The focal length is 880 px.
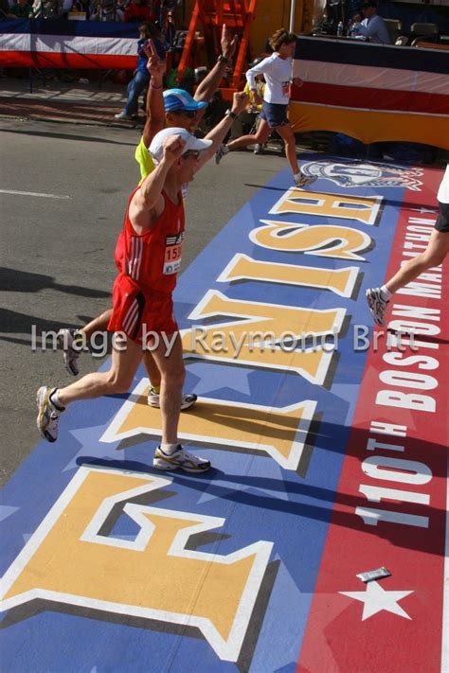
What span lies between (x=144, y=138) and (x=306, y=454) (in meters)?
2.38

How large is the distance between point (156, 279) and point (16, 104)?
13.5 metres

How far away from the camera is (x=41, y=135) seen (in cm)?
1461

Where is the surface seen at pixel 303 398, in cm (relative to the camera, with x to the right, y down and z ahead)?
(56, 45, 629)

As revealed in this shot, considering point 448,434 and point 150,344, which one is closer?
point 150,344

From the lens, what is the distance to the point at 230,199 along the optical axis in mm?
11336

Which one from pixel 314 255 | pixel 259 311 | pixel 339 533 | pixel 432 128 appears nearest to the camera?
pixel 339 533

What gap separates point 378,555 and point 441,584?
0.36m

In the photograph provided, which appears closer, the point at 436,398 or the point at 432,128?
the point at 436,398

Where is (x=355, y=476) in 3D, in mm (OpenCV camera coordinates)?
(796, 851, 5344)

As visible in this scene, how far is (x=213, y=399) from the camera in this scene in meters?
6.22

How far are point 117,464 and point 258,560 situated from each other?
1.20 metres

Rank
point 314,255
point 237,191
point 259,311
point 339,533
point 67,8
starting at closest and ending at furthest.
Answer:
point 339,533
point 259,311
point 314,255
point 237,191
point 67,8

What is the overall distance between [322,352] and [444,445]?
1579 mm

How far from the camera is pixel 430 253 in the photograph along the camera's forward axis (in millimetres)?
6879

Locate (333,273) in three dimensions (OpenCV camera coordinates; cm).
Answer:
(110, -64, 884)

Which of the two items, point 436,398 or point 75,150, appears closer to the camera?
point 436,398

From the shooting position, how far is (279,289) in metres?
8.34

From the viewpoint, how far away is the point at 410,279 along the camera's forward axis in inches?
279

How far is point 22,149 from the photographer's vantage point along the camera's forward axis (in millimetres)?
13531

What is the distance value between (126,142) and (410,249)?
6477mm

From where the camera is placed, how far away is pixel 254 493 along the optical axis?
511 cm

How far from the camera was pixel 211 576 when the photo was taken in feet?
14.4
